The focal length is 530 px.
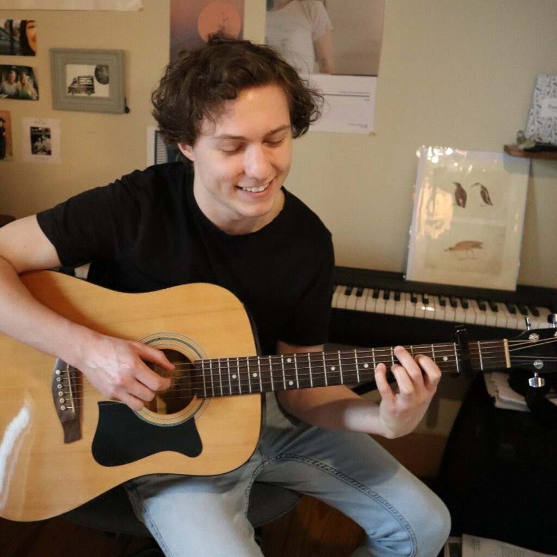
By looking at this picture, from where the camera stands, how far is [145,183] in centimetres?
118

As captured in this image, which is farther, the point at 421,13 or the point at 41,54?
the point at 41,54

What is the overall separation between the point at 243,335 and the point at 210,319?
74 millimetres

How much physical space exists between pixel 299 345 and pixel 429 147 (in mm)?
903

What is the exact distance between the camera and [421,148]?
1747 millimetres

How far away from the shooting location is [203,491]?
1.03 metres

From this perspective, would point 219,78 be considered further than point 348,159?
No

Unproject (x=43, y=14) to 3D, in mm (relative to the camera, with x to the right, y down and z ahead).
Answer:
(-846, -950, 1906)

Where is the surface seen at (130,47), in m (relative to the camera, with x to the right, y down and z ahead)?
(-0.52, -0.82, 1.88)

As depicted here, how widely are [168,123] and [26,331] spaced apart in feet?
1.66

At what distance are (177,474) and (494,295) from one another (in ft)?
3.77

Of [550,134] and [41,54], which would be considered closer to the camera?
[550,134]

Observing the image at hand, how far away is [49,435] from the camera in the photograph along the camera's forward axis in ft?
3.48

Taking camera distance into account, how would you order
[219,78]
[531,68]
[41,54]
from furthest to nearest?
[41,54] > [531,68] > [219,78]

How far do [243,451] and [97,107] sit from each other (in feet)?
4.72

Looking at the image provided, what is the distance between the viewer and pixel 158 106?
1.17 m

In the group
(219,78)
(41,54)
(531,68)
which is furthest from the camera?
(41,54)

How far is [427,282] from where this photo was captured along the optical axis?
1.77 m

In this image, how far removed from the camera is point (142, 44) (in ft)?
6.11

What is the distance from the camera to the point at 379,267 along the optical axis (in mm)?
1909

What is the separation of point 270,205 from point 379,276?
85cm

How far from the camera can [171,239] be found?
3.80 ft

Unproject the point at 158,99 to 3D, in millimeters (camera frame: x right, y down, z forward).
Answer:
(-266, -396, 1173)
